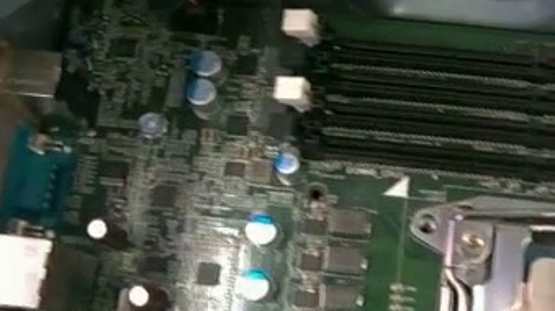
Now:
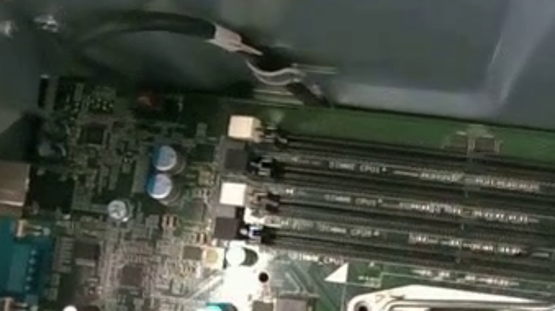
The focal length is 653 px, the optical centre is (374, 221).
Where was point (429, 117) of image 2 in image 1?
[488, 26]
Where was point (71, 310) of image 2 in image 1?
[98, 224]
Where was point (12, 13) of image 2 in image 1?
out of view
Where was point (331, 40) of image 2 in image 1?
out of view
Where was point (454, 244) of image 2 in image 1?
[522, 153]
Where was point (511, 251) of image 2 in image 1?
out of view
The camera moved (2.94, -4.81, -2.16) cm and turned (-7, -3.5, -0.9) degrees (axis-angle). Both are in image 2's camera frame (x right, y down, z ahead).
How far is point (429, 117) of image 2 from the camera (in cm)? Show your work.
Same point in image 1: (488, 26)
Lens distortion: small
Corrected for the turn = (488, 26) rotated by (7, 3.5, 0.9) degrees = (540, -66)
Disparity in y = -66 − 117 = -183 px
Pixels from centre = -66 − 221 = -287 px
Depth = (focal length × move down − pixels from centre × move ahead) / disparity = (653 × (-4.81) − (-287) × (-2.16)) / (-183) = (-3140.93 − 619.92) / (-183) = -3760.85 / (-183) = 20.6 cm
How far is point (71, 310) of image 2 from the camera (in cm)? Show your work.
Same point in image 1: (98, 224)
Lens distortion: small
Corrected for the turn = (98, 224) rotated by (7, 3.5, 0.9) degrees = (143, 141)
Disparity in y = 141 − 310 = -169 px
Pixels from centre = 141 − 221 = -80 px
Depth = (focal length × move down − pixels from centre × move ahead) / disparity = (653 × (-4.81) − (-80) × (-2.16)) / (-169) = (-3140.93 − 172.8) / (-169) = -3313.73 / (-169) = 19.6 cm
